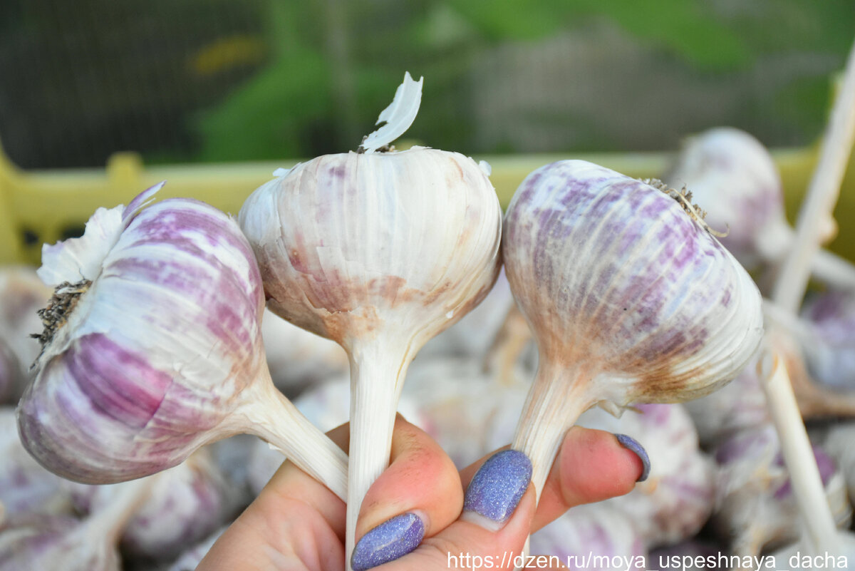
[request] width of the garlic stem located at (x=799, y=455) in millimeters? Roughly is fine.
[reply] 8 millimeters
